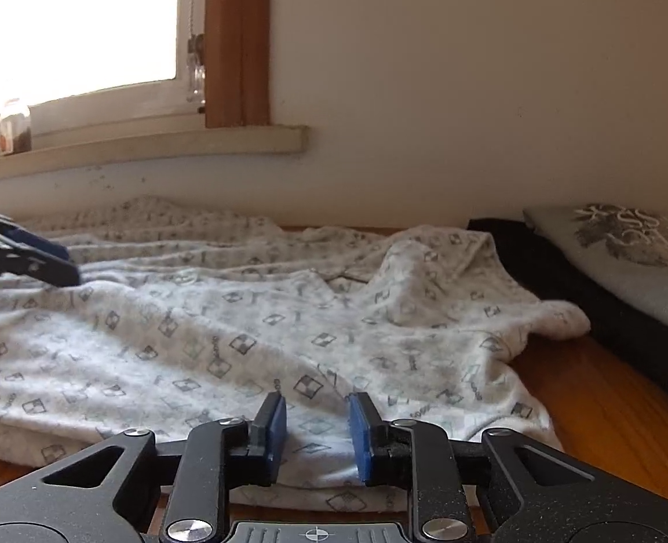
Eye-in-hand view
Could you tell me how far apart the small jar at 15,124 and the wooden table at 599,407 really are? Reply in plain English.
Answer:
The small jar at 15,124 and the wooden table at 599,407 are 70.1 centimetres apart.
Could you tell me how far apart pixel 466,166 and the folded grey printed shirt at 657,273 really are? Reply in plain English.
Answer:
Pixel 466,166 and the folded grey printed shirt at 657,273 are 25.3 centimetres apart.
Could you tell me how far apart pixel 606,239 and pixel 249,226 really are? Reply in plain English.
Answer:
Pixel 606,239 and pixel 249,226 are 35.0 centimetres apart.
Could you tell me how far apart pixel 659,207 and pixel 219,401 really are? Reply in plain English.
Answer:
Pixel 659,207 and pixel 219,401 are 61.4 centimetres apart.
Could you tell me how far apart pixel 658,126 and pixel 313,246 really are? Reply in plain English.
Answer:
Pixel 658,126 and pixel 313,246 are 49.8 centimetres apart.
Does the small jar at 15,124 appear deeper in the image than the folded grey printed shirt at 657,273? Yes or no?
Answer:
yes
